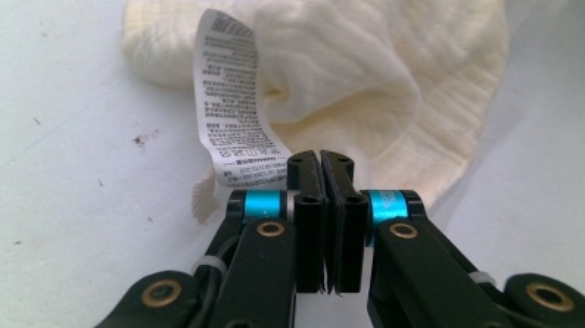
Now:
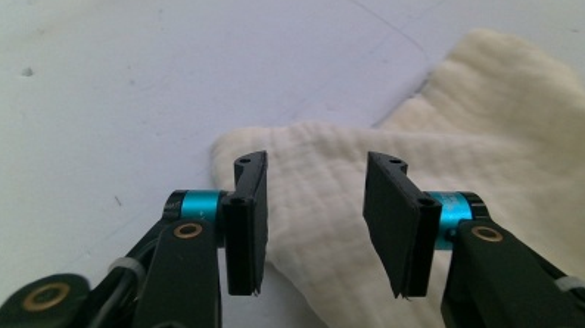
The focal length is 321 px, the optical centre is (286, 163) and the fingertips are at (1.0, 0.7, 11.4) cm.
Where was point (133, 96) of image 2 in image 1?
[46, 45]
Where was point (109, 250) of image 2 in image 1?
[33, 157]
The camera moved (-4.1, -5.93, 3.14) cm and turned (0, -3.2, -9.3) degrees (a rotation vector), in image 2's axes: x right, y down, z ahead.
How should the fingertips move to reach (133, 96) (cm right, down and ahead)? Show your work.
Match in image 1: (46, 45)
Lens distortion: small
With the camera's turn undone = (46, 45) rotated by (0, 3.2, 9.3) degrees = (94, 15)
Parallax in y = 15 - 96 = -81 px
Pixels from centre = 15 - 163 = -148 px
Depth = (focal length × move down - pixels from centre × move ahead) / parallax = (321 × (-5.93) - (-148) × 3.14) / (-81) = (-1903.53 - (-464.72)) / (-81) = -1438.81 / (-81) = 17.8 cm
Right of the camera = (x - centre x) × depth / focal length = (133 - 286) × 17.8 / 321 = -8.5 cm
Down from the camera = (y - centre y) × depth / focal length = (96 - 163) × 17.8 / 321 = -3.7 cm
From the fingertips = (right, down, depth) - fingertips = (-8.5, -3.7, 17.8) - (1.0, 0.7, 11.4) = (-9.5, -4.4, 6.4) cm
Would closing now pinch that exact spot? no
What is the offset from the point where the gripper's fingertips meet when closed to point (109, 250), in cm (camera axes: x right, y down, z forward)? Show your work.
Match in image 1: (33, 157)
Lens distortion: small
With the camera's turn undone = (33, 157) rotated by (0, 3.2, 9.3) degrees = (65, 119)
Parallax in y = 119 - 250 = -131 px
Pixels from centre = 119 - 163 = -44 px
Depth = (focal length × move down - pixels from centre × move ahead) / parallax = (321 × (-5.93) - (-44) × 3.14) / (-131) = (-1903.53 - (-138.16)) / (-131) = -1765.37 / (-131) = 13.5 cm
Right of the camera = (x - centre x) × depth / focal length = (109 - 286) × 13.5 / 321 = -7.4 cm
Down from the camera = (y - centre y) × depth / focal length = (250 - 163) × 13.5 / 321 = 3.7 cm
From the fingertips = (right, down, depth) - fingertips = (-7.4, 3.7, 13.5) - (1.0, 0.7, 11.4) = (-8.4, 3.0, 2.1) cm
Would closing now pinch that exact spot? no
